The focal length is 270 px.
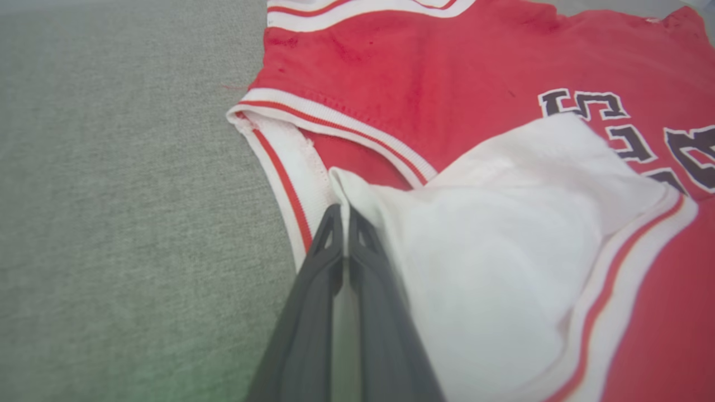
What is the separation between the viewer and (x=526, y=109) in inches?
5.93

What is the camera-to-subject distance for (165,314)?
86 millimetres

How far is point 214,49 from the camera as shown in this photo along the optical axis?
0.160 metres

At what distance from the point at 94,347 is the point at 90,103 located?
0.117m

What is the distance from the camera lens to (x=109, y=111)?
4.99 inches

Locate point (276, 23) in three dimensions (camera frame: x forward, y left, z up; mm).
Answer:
(161, 48, 101)

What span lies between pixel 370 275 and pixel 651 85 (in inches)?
9.43

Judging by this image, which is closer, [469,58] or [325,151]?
[325,151]

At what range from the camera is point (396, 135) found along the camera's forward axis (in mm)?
128

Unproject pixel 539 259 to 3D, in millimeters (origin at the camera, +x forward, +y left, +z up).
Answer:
(98, -67, -25)

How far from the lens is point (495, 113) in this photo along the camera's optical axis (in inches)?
5.77

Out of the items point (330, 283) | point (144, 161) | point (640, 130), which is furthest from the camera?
point (640, 130)

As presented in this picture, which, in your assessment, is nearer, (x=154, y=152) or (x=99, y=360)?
(x=99, y=360)

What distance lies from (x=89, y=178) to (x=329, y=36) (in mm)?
138

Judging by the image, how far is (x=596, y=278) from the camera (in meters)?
0.099

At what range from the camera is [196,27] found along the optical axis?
17.5 cm

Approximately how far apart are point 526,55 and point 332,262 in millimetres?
194

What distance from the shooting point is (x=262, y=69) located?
0.139 meters

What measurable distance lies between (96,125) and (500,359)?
19.1 cm

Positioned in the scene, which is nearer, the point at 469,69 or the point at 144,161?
the point at 144,161

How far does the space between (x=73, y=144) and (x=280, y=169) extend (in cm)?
9.5

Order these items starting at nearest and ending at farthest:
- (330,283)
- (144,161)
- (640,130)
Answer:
(330,283) < (144,161) < (640,130)

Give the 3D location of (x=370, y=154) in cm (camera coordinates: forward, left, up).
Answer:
(12.5, -0.6, 1.7)
